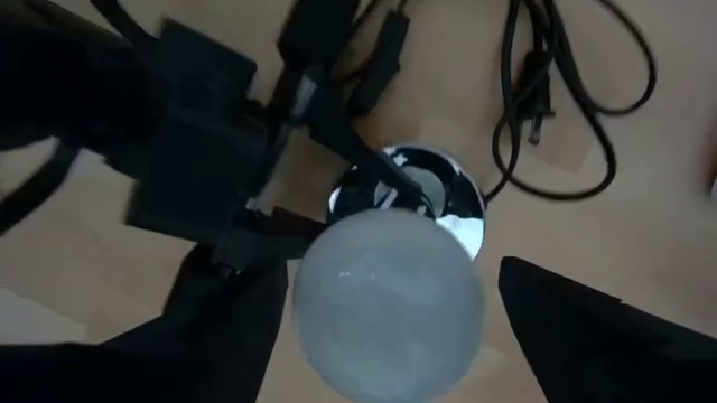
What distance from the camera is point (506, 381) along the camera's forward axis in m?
0.255

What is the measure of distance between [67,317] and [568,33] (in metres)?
0.422

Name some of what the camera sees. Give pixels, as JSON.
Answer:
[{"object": "bulb", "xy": [385, 297]}]

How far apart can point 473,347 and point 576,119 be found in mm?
176

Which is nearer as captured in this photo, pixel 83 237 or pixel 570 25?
pixel 570 25

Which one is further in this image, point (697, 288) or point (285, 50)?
point (697, 288)

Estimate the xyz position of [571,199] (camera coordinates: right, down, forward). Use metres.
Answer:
(0.132, -0.002, 0.225)

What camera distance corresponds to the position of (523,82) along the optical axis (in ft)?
0.701

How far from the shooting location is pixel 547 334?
0.083 m

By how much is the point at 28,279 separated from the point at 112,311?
7.7cm

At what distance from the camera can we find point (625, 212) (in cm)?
22.2

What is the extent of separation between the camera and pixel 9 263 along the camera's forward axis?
0.296m

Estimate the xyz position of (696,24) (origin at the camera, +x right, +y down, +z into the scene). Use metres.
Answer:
(0.182, -0.097, 0.196)

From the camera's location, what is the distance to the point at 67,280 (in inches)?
11.49

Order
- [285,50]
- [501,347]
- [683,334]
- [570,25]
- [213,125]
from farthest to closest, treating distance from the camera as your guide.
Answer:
[501,347] > [570,25] > [285,50] > [213,125] > [683,334]

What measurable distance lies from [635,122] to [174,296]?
272 mm

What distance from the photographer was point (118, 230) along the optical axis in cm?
27.5

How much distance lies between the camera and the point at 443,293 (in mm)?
96
